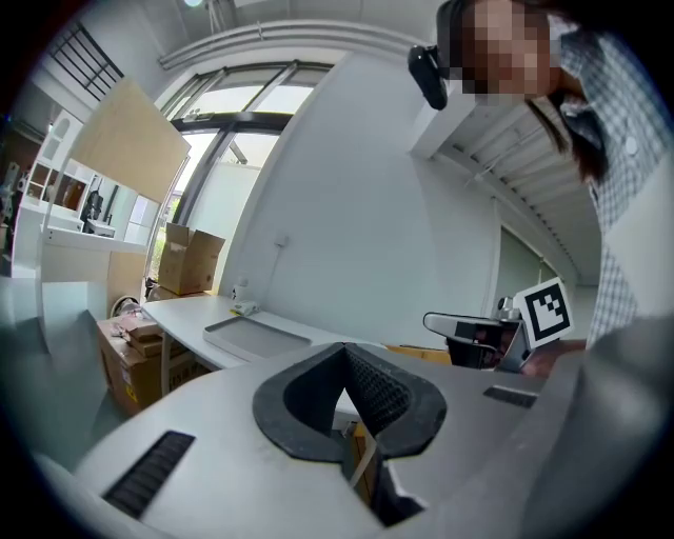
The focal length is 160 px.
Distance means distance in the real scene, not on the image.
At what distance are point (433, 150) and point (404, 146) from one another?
266 mm

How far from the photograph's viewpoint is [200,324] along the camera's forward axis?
50.5cm

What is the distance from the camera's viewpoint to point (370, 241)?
3.752 ft

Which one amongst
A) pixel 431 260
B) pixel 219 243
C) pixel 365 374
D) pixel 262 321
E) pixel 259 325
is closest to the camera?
pixel 365 374

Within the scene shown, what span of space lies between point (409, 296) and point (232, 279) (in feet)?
4.36

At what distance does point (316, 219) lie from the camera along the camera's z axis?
1119 millimetres

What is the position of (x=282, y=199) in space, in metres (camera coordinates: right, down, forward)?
(-0.426, -0.521, 1.108)

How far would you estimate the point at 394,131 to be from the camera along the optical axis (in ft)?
3.99

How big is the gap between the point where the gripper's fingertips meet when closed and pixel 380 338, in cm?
115.0

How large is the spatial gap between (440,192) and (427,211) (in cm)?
28.4

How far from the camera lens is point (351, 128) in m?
1.18

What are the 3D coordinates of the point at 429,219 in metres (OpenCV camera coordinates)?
(0.754, -0.411, 1.201)

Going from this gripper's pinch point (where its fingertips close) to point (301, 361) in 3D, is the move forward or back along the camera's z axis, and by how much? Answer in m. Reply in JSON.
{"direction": "back", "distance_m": 0.032}

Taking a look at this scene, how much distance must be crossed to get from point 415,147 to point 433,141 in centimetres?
17.4

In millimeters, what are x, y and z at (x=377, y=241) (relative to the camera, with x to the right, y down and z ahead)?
(283, -199, 1148)

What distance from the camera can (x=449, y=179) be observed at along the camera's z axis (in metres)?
1.25

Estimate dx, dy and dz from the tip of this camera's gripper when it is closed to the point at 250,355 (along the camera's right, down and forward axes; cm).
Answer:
(-29.4, 22.7, 32.4)

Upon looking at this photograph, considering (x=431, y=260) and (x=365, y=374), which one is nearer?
(x=365, y=374)

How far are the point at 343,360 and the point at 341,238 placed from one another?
1.07 m

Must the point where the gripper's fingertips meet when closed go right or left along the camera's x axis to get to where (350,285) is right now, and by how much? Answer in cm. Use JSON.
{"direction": "right", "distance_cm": 6.9}

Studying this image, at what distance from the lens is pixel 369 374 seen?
7.5 cm

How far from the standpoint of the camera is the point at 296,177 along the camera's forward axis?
1.12 m

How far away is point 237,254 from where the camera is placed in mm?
1046

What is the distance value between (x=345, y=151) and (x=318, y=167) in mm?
292

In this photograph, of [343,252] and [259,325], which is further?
[343,252]

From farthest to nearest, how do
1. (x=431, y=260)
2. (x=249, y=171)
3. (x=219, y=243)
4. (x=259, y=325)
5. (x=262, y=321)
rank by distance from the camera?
(x=249, y=171) > (x=431, y=260) > (x=219, y=243) > (x=262, y=321) > (x=259, y=325)

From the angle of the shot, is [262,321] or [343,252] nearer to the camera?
[262,321]
